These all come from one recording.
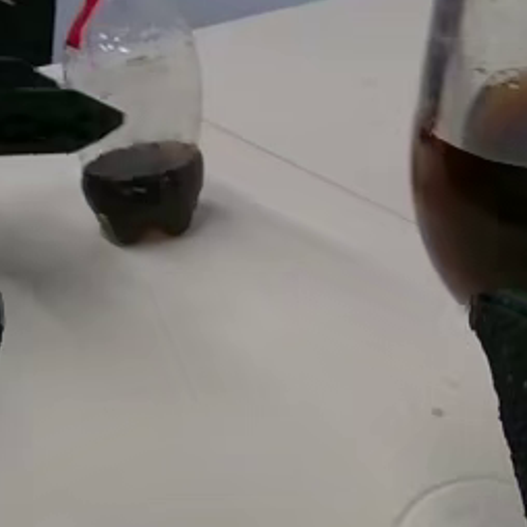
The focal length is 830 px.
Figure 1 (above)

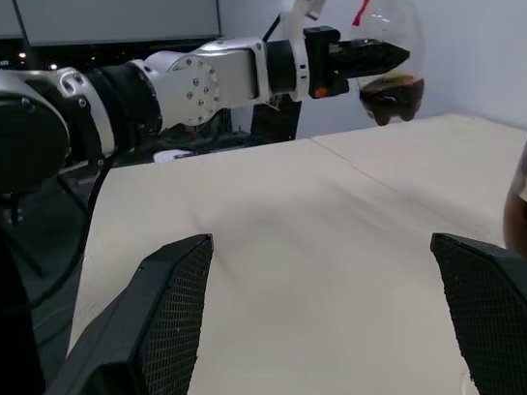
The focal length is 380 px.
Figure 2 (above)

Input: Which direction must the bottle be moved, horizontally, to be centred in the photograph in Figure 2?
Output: left
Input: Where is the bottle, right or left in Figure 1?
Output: left
